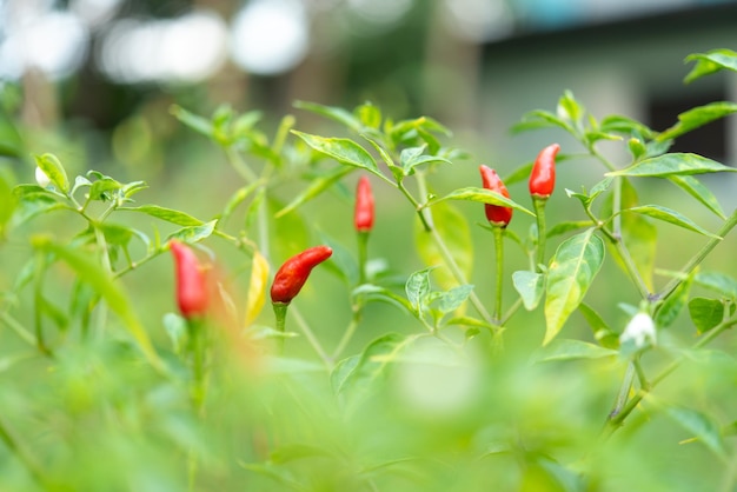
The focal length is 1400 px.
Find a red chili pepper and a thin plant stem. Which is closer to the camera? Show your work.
Red chili pepper: at (190, 281), depth ≈ 43.4 cm
Thin plant stem: at (498, 271), depth ≈ 48.7 cm
Comparison: 43.4 < 48.7
Answer: red chili pepper
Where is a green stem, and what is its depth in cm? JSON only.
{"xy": [447, 253], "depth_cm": 52.6}
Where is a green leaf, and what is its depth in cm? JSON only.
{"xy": [105, 292], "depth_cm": 37.0}
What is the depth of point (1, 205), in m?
0.405
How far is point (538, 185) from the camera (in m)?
0.509
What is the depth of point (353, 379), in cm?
44.8
